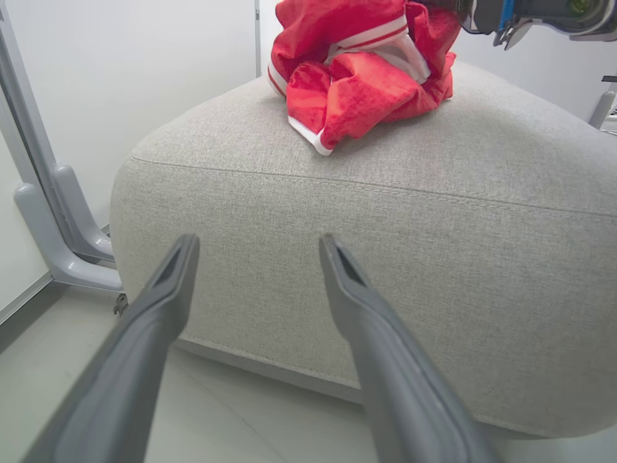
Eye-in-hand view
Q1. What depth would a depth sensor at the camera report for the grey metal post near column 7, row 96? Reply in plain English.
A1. It's roughly 38.9 cm from the lens.

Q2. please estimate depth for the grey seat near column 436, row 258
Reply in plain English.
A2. Approximately 24.7 cm.

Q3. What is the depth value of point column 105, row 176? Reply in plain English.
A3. Close to 59.7 cm.

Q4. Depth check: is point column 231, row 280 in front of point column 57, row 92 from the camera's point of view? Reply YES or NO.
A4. YES

